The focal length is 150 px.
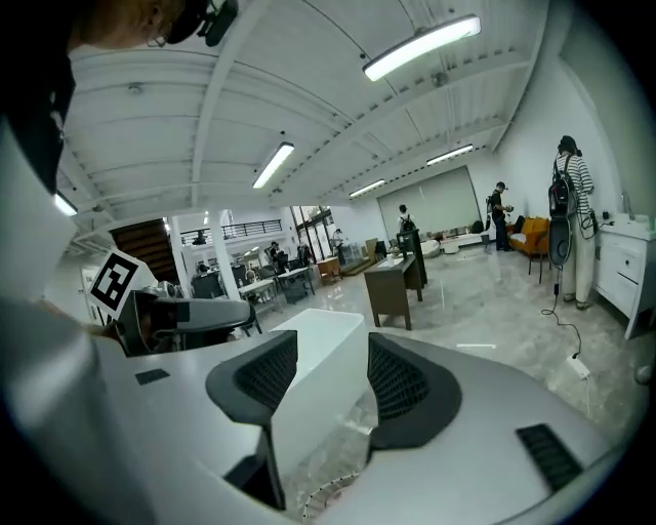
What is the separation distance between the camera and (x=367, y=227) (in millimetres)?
5398

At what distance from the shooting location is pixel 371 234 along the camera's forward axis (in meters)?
5.394

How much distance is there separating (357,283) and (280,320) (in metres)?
2.204

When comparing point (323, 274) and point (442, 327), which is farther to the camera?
point (323, 274)

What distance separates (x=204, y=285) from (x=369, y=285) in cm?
331.9

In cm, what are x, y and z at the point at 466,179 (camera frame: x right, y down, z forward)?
(397.6, -223.5, 338.4)

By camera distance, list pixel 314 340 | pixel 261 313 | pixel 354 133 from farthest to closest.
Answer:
pixel 261 313 > pixel 354 133 > pixel 314 340

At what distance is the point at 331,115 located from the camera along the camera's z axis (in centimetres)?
172.4

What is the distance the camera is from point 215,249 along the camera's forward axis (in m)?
2.908

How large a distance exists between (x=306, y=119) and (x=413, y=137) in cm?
228.3

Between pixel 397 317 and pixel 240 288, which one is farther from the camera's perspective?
pixel 240 288

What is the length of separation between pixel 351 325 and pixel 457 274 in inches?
107.73

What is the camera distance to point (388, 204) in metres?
5.092

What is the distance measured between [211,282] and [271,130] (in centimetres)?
311.5

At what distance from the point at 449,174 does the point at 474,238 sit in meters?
2.068

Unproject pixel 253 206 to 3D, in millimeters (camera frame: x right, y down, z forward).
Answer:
(-1911, -1265, 3595)

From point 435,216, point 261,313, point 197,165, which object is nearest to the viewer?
point 197,165

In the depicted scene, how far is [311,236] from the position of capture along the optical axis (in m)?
5.237

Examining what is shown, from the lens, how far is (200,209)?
2.769 m

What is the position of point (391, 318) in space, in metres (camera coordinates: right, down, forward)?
(0.828, 0.833, 1.953)

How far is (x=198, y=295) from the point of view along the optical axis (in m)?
2.669

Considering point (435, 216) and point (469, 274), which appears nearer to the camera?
point (469, 274)

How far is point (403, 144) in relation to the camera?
2771 millimetres
